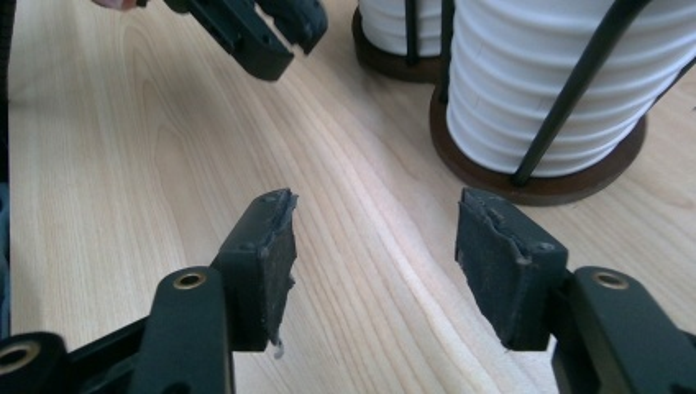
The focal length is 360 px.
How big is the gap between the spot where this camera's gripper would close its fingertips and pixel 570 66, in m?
0.079

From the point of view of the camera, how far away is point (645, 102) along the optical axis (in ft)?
0.446

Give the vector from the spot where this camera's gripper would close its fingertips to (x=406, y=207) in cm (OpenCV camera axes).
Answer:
(2.3, 0.0, 8.3)

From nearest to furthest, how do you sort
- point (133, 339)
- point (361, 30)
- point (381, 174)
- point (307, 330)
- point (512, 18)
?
point (133, 339)
point (512, 18)
point (307, 330)
point (381, 174)
point (361, 30)

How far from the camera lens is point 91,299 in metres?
0.212

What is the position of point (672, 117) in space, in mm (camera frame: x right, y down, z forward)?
(172, -42, 187)

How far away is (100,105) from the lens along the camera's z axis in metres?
0.294

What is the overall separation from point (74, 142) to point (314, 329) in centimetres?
25.0

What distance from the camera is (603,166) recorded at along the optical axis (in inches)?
6.74

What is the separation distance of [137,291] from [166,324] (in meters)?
0.182

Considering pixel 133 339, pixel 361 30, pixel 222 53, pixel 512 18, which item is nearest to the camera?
pixel 133 339

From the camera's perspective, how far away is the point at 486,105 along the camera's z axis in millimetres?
151

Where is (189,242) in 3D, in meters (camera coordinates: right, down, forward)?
(-0.095, 0.028, 0.215)

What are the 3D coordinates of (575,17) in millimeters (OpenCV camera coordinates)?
(65, -51, 101)

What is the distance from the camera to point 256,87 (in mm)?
263

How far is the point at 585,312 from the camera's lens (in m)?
0.061

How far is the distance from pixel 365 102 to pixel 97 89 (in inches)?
9.43

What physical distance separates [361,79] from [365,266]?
0.428 ft

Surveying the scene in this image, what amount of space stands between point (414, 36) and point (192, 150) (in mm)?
164

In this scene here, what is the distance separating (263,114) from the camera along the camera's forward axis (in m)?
0.250

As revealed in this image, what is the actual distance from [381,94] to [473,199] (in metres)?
0.157

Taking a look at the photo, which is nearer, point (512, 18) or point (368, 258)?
point (512, 18)

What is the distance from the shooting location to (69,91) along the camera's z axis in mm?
313

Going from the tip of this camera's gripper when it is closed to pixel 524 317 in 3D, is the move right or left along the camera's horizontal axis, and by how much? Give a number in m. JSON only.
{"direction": "right", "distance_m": 0.027}

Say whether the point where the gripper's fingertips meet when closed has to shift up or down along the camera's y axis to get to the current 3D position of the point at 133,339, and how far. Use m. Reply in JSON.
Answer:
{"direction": "down", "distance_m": 0.019}

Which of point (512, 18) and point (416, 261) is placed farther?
point (416, 261)

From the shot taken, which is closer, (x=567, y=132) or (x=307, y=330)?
(x=567, y=132)
